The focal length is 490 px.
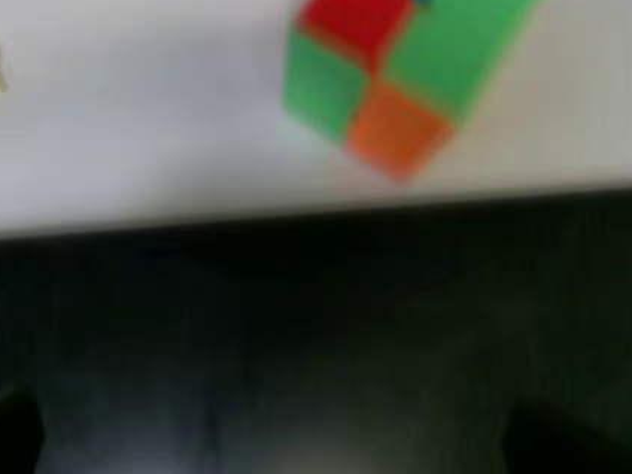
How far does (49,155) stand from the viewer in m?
0.159

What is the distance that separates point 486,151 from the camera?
0.587 ft

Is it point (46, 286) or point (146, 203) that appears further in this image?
point (46, 286)

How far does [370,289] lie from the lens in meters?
0.604

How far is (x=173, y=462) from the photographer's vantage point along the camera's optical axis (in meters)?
0.540

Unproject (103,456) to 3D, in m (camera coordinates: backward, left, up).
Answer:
(-0.532, 0.243, -0.252)

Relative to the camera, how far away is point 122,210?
159mm

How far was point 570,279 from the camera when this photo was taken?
0.636m

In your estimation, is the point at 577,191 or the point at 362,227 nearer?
the point at 577,191

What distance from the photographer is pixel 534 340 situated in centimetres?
61.6

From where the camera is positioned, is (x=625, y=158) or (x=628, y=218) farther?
(x=628, y=218)

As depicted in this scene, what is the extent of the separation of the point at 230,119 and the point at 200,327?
442mm

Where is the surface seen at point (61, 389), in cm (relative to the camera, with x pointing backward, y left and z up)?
(-54.0, 29.6, -17.8)

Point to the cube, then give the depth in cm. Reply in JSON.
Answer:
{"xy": [410, 54], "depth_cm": 12.8}

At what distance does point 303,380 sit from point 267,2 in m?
0.471

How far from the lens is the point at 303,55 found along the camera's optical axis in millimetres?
136

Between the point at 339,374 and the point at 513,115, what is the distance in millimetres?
451

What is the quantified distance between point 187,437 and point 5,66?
1.588ft
